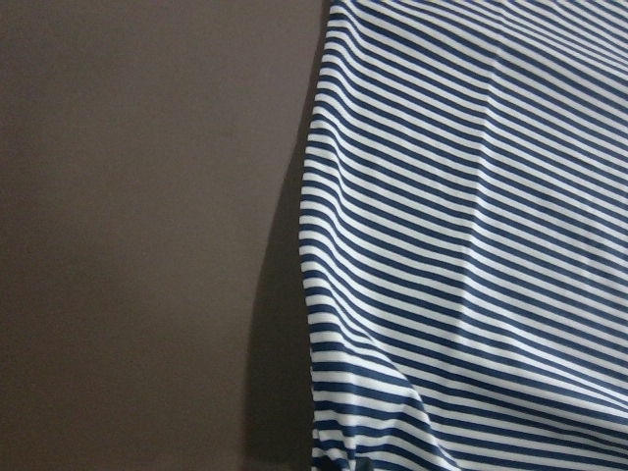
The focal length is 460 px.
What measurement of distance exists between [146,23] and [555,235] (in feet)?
0.69

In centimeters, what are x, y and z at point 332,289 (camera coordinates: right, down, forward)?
(0.7, 2.0, 18.0)

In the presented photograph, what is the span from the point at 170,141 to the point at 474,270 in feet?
0.47

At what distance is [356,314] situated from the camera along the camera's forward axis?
18.7 centimetres

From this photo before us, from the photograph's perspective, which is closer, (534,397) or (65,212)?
(65,212)

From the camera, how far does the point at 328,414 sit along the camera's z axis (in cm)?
16.6

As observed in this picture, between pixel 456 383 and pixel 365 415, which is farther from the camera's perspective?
pixel 456 383

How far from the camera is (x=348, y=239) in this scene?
19.3 cm

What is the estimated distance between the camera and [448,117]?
0.718 feet

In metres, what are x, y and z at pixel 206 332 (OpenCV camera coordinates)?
(-0.041, 0.036, 0.174)

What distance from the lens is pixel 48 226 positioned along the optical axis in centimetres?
16.7

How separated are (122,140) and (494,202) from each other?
0.17m

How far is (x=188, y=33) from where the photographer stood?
190 millimetres

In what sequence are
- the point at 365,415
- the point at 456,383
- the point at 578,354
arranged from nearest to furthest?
the point at 365,415 → the point at 456,383 → the point at 578,354

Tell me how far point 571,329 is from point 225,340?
162mm

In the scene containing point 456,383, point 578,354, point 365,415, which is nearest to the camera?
point 365,415

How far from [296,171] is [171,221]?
0.180 ft

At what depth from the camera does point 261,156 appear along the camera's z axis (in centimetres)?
19.0

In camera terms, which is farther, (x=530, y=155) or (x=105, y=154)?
(x=530, y=155)

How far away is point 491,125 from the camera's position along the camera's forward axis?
8.79 inches

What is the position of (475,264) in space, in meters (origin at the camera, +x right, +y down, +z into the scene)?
(0.073, 0.012, 0.207)

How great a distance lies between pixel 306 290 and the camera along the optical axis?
17.8 centimetres

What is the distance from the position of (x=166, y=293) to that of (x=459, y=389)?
0.419 feet
